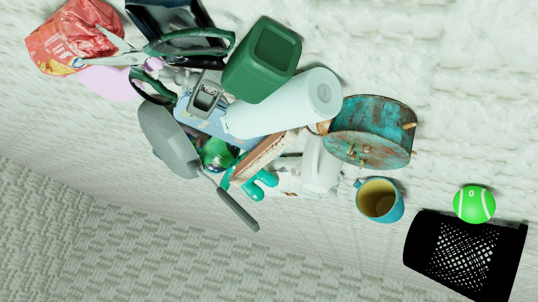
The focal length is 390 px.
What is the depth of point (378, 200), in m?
0.756
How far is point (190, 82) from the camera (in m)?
0.565
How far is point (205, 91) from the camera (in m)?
0.529
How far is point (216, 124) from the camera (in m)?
0.648
